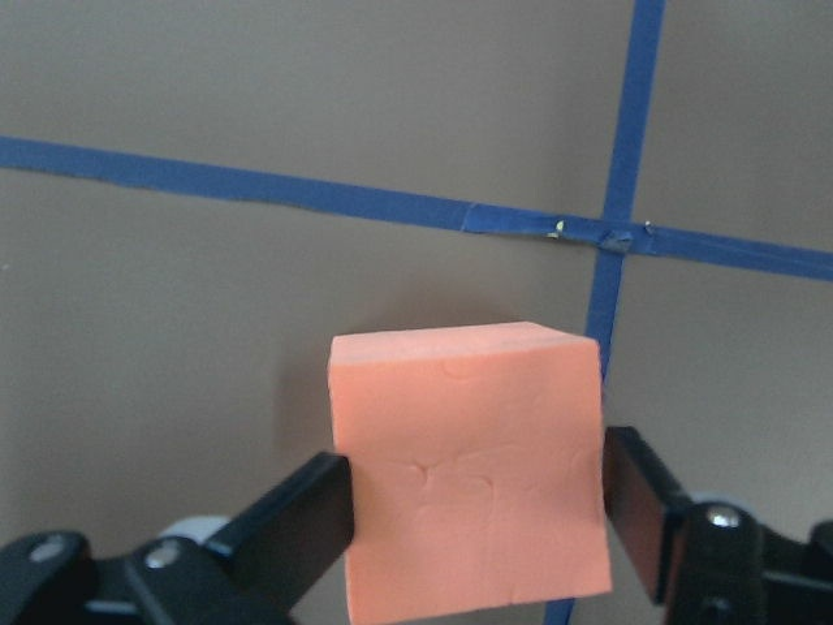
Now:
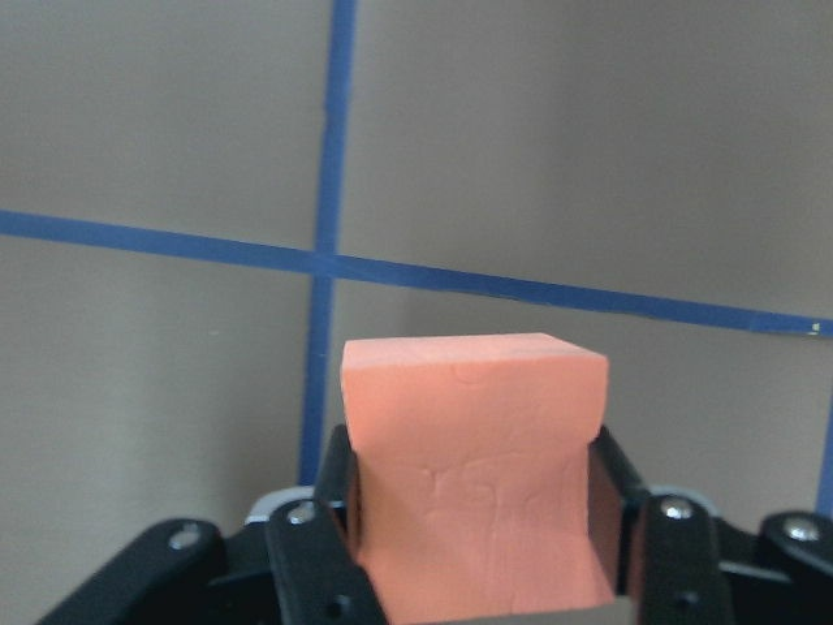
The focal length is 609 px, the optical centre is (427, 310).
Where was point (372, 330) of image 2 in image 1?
out of view
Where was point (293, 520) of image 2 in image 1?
on the gripper
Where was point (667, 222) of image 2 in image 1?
[333, 70]
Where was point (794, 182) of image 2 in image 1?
[525, 19]
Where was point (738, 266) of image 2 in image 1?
[445, 138]
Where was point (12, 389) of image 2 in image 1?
out of view
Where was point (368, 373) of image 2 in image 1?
moved
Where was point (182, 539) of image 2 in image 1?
on the gripper
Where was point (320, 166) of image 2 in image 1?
out of view
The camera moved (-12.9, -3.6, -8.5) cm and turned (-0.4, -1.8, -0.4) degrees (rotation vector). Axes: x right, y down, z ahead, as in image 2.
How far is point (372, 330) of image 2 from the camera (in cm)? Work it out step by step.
Same point in image 1: out of view, so can't triangulate
Depth by eye ≈ 26.4 cm
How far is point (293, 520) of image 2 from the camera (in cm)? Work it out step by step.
Same point in image 1: it moves with the camera, so can't triangulate
Depth by eye ≈ 10.8 cm
